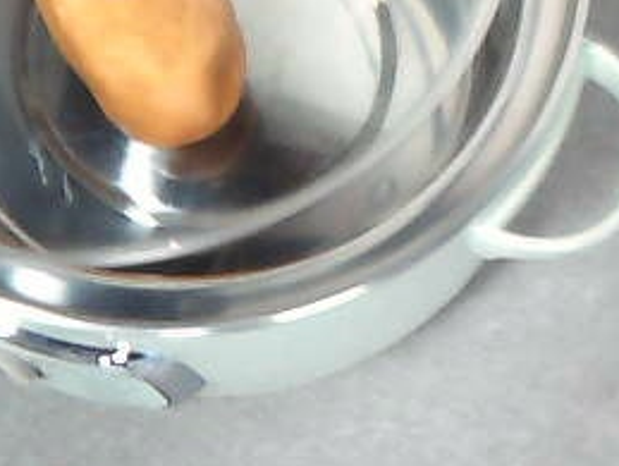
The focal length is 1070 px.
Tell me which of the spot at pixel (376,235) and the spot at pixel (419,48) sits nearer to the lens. the spot at pixel (376,235)
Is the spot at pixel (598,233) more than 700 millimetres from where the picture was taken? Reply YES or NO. NO
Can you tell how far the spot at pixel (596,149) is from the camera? ~444 millimetres
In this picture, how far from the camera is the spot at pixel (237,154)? ~422 millimetres
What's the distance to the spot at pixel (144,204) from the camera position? ~416 millimetres
